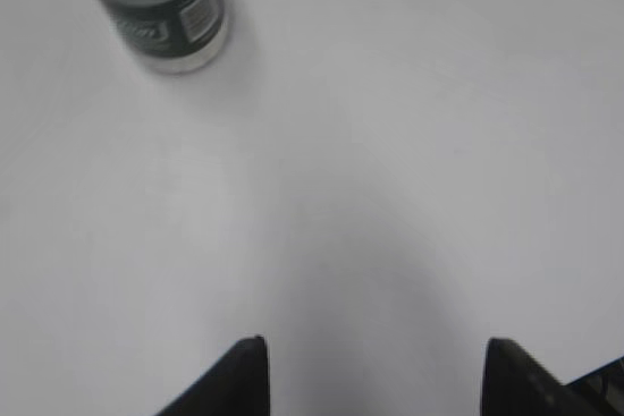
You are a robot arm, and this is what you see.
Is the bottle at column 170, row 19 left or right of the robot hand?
Left
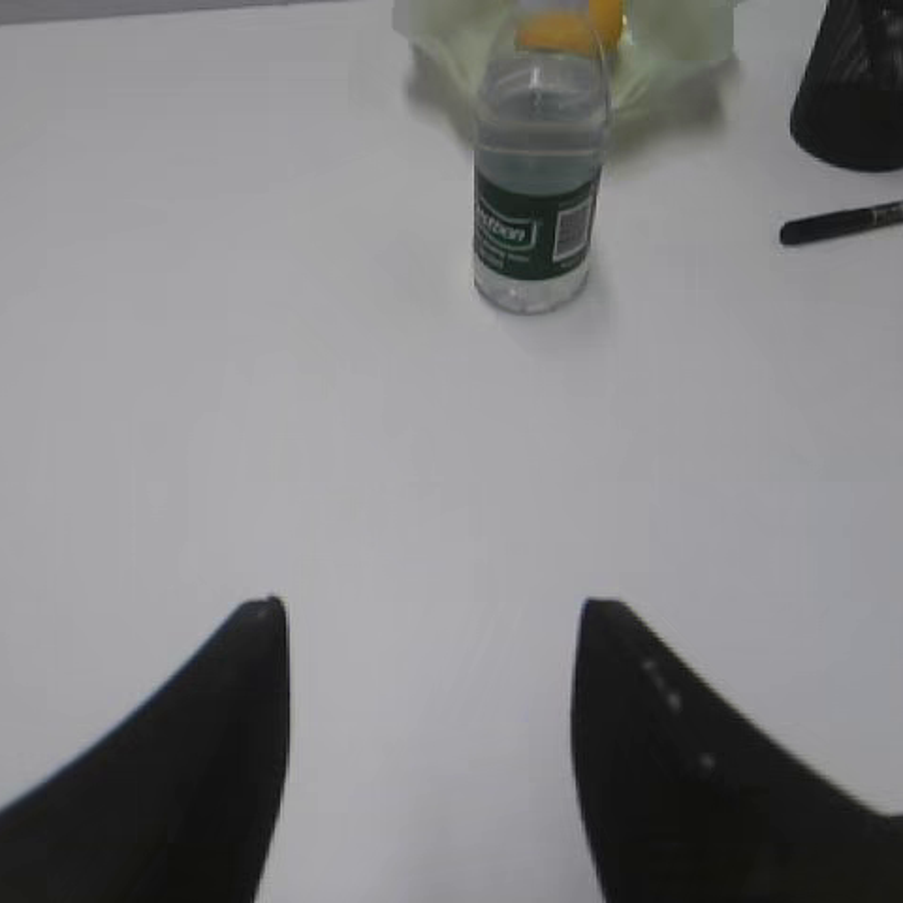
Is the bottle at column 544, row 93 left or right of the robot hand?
Right
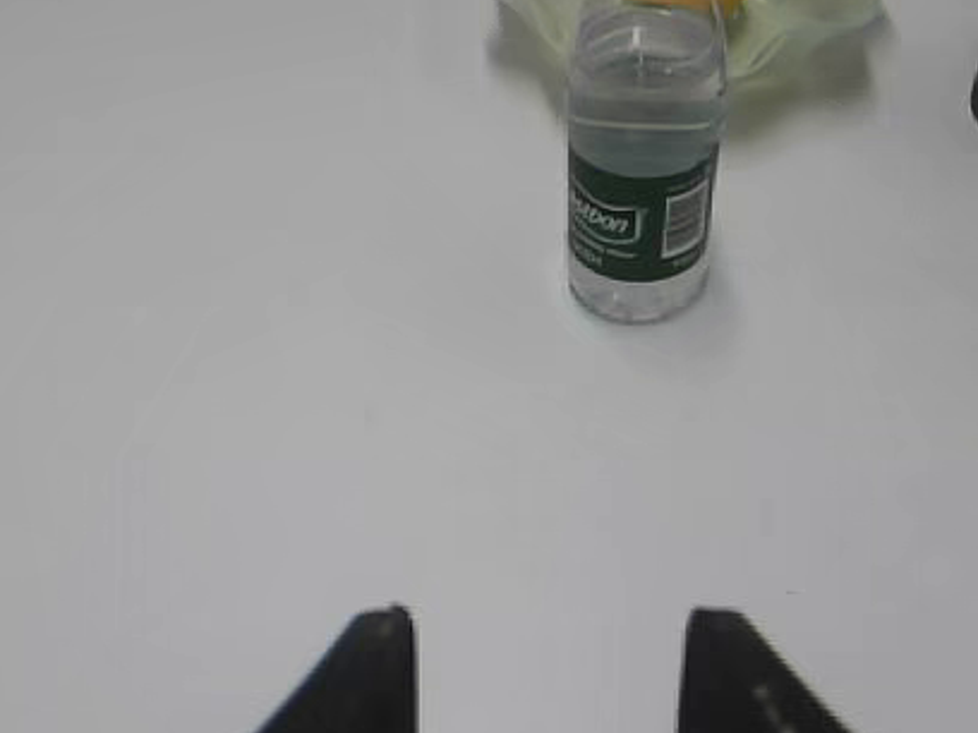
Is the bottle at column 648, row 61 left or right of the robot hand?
Right
